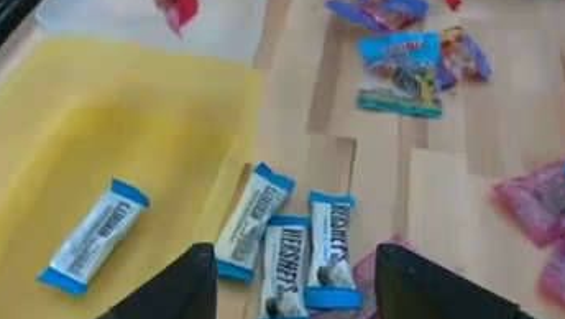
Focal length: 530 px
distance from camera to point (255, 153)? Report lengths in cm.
I'd say 42.8 centimeters.

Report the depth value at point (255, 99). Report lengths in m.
Point (255, 99) sits about 0.389 meters away.

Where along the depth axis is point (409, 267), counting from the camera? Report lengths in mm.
94 millimeters or so.

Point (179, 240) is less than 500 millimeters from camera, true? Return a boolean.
true

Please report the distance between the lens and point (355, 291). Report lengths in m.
It's about 0.336 meters away.

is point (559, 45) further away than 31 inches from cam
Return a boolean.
false

